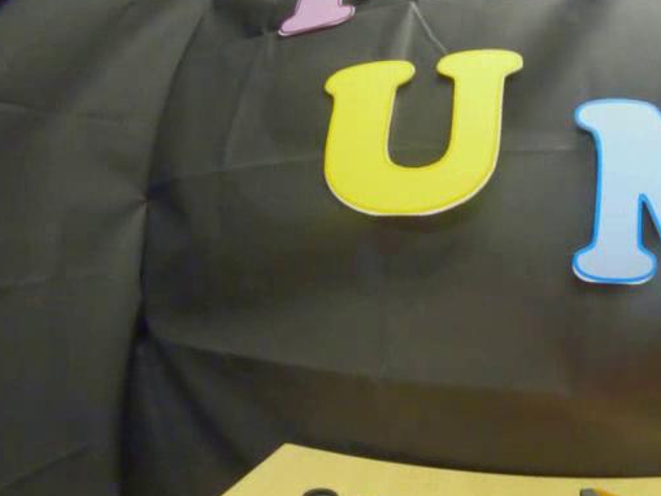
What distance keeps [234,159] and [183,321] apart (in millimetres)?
400

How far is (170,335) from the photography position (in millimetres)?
904

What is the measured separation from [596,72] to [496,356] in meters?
0.573

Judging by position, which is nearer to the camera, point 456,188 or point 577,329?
point 577,329

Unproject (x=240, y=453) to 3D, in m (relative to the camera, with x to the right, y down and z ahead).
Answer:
(-0.232, 0.479, 0.798)

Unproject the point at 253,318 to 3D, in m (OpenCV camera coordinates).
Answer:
(-0.153, 0.146, 0.790)

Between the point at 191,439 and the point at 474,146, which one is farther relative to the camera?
the point at 191,439

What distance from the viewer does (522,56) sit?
2.041 feet

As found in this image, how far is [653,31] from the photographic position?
0.487m

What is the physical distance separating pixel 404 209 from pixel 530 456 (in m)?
0.512

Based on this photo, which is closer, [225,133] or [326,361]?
[326,361]

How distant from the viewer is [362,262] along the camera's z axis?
0.697m

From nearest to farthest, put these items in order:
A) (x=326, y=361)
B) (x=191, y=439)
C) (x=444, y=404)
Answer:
(x=444, y=404) → (x=326, y=361) → (x=191, y=439)

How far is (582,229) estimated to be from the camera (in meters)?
0.539

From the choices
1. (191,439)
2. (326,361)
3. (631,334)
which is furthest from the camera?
(191,439)

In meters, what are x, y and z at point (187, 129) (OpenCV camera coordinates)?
(-0.379, -0.338, 0.968)

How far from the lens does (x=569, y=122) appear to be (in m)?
0.566

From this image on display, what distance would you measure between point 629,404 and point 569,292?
22.9 cm

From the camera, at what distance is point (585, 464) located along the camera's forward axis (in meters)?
0.488

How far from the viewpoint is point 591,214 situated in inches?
21.05

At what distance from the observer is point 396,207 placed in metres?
0.681

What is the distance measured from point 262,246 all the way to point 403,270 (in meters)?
0.287

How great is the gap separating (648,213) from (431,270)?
0.355m
